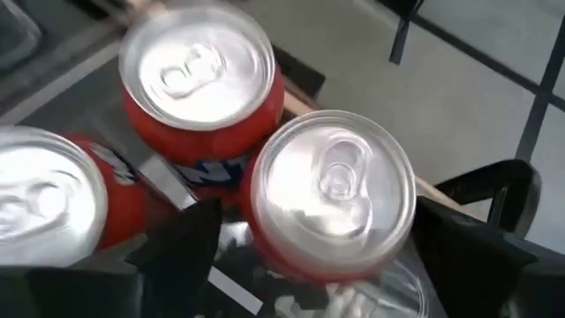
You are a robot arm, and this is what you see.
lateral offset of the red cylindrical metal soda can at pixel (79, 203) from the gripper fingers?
0.071 metres left

